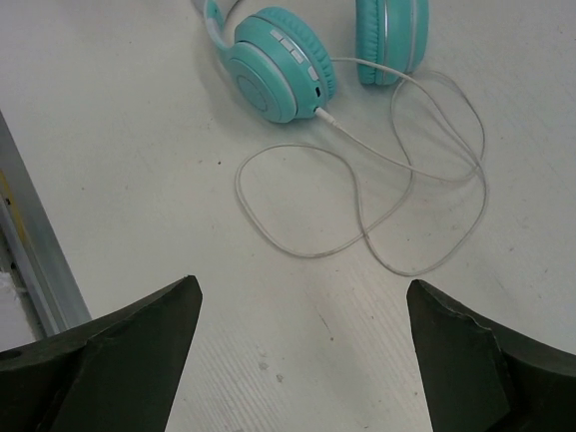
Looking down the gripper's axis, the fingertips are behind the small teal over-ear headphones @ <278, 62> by 194 millimetres.
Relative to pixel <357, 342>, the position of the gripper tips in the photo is higher.
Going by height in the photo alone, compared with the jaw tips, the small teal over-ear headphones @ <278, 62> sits higher.
